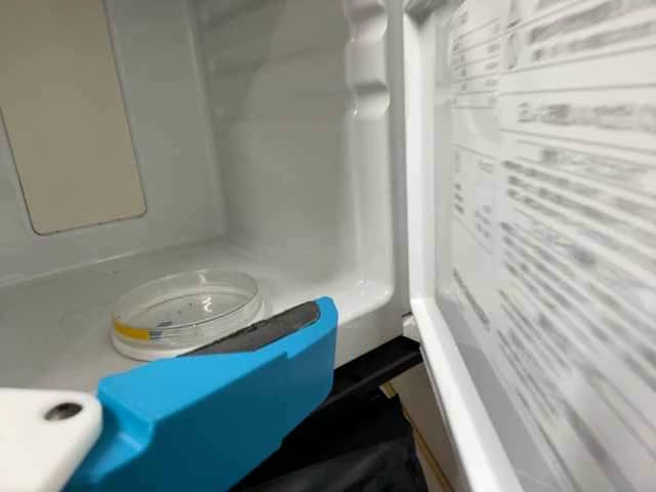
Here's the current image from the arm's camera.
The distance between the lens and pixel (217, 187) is 17.5 in.
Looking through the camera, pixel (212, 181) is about 17.4 in away.
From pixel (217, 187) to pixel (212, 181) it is 0.3 in.
